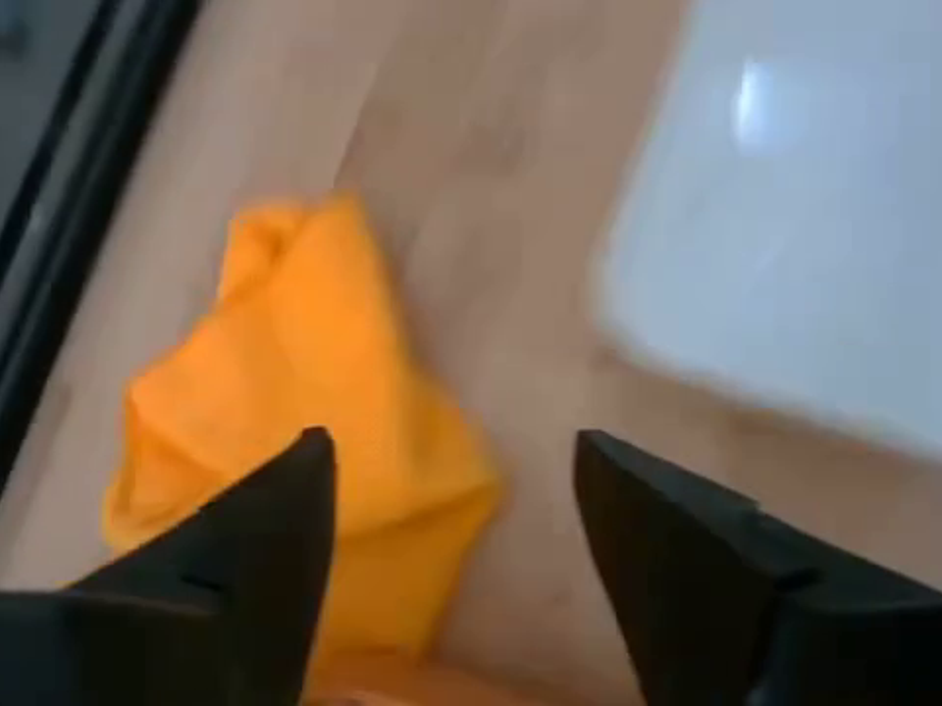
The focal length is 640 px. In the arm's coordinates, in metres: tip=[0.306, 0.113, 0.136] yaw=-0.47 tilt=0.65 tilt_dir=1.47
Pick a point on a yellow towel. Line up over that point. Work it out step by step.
Yellow towel: pixel (293, 361)
Going straight down, the gripper lands at: (531, 499)
Gap right in the image ≈ -0.084 m
Gap up in the image ≈ 0.051 m
Image right, in the arm's axes = (cos(yaw), sin(yaw)) = (cos(-0.47), sin(-0.47)) = (0.892, -0.453)
Image up, in the arm's axes = (-sin(yaw), cos(yaw)) = (0.453, 0.892)
Move = gap right · image right + gap up · image up = -0.084 · (0.892, -0.453) + 0.051 · (0.453, 0.892) = (-0.052, 0.084) m
New position = tip + move = (0.306, 0.113) + (-0.052, 0.084) = (0.254, 0.197) m
Distance to move = √((-0.052)² + 0.084²) = 0.099 m
Already lined up (within 0.02 m)? 0.099 ≥ 0.02, so no
